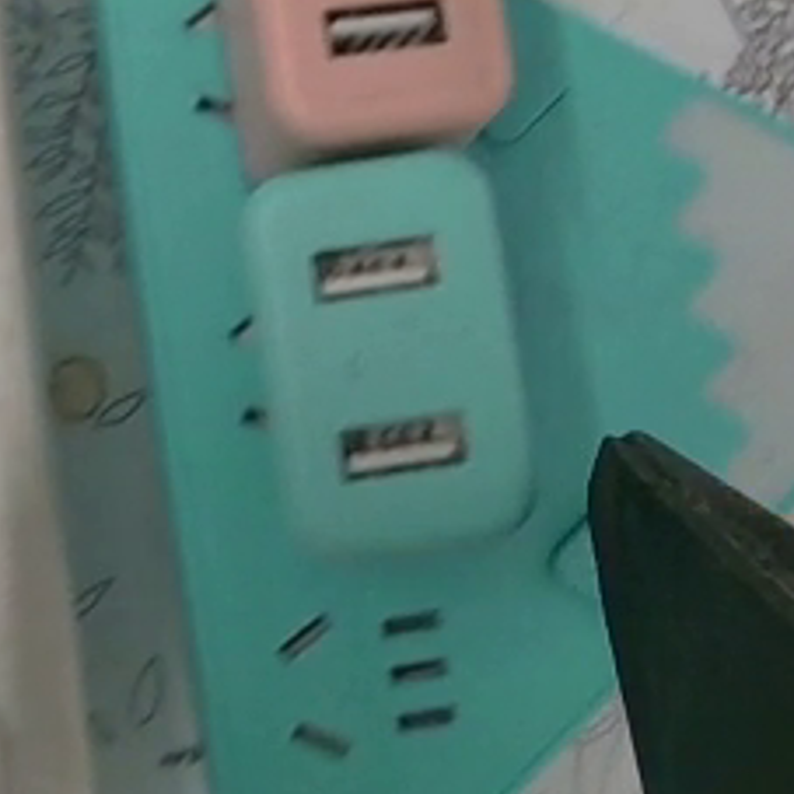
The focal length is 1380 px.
Going sideways from the right border of the picture to the teal plug, would the path cross the teal triangular socket's horizontal position?
=> yes
Is it untrue that the teal triangular socket is not left of the teal plug?
=> no
